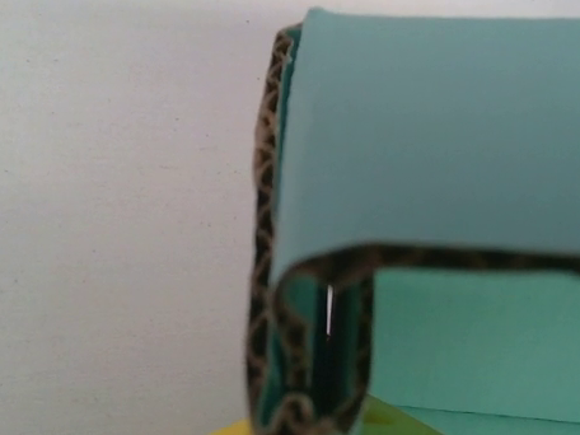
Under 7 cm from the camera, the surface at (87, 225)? no
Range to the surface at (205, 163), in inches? Approximately 5.4 in.
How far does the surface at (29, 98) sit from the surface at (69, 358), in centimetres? Roughly 6.6 cm in a straight line.
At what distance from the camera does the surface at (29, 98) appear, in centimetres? Roughly 12.9 cm.
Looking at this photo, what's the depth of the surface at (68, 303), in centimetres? Looks like 11.5 cm.
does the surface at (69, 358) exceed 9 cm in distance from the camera yes
